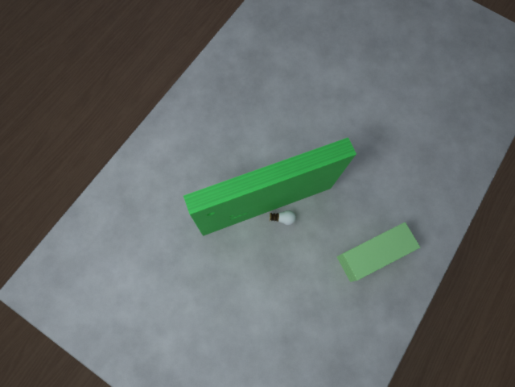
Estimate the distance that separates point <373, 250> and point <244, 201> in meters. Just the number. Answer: 0.21
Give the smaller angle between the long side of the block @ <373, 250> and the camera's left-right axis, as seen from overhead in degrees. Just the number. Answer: 26
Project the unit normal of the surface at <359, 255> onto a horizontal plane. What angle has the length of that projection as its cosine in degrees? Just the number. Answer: 90
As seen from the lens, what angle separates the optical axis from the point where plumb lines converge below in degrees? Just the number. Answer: 16
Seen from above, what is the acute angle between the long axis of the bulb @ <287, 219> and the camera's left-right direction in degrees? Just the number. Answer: 2
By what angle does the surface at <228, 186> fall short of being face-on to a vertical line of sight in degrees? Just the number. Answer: 0
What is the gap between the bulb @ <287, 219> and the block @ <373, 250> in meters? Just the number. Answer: 0.08
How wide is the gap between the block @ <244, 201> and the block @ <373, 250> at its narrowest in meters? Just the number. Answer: 0.10
